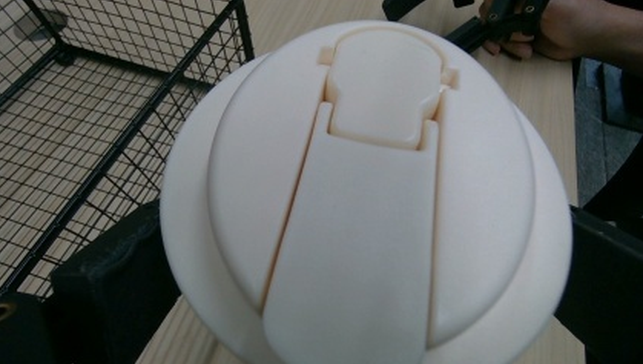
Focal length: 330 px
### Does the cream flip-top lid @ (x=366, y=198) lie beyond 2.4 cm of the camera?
yes

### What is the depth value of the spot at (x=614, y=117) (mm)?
The camera is 1096 mm from the spot at (x=614, y=117).

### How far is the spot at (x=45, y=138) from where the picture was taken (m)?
The camera is 0.272 m from the spot at (x=45, y=138).

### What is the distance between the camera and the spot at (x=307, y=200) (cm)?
Around 5.4 cm.

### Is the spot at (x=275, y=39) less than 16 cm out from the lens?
no

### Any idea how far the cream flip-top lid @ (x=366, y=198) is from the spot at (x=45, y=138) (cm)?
The distance is about 32.2 cm.

